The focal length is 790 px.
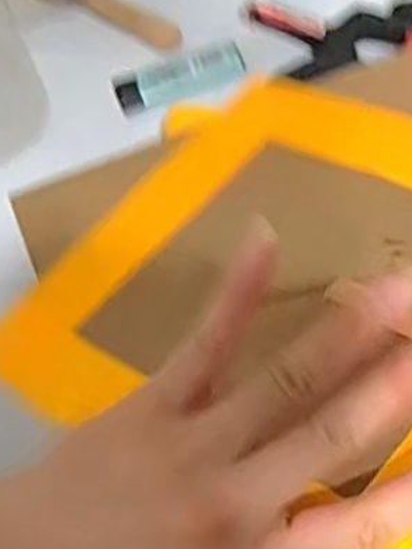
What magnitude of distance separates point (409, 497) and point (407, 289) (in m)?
0.064

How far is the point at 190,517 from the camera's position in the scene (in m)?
0.228

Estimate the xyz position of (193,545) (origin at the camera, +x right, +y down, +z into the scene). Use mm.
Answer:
(-4, 78, 226)

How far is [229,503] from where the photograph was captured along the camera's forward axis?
0.230 m

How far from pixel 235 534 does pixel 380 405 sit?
0.196ft

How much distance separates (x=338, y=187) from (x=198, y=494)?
6.71 inches

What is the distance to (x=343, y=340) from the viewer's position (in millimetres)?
242

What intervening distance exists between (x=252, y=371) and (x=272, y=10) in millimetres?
307

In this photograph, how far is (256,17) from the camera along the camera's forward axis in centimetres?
49.0

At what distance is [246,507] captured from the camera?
231mm

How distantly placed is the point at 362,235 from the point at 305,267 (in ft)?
0.093

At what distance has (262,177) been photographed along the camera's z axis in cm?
37.6

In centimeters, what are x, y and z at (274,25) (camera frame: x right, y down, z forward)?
(4.3, -15.1, 49.0)

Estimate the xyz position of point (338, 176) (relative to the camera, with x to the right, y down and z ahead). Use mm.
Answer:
(60, -44, 357)

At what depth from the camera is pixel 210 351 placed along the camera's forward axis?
0.248m

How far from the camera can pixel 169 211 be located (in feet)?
1.258

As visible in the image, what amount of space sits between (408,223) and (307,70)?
0.177 metres

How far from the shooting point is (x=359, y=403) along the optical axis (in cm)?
24.3
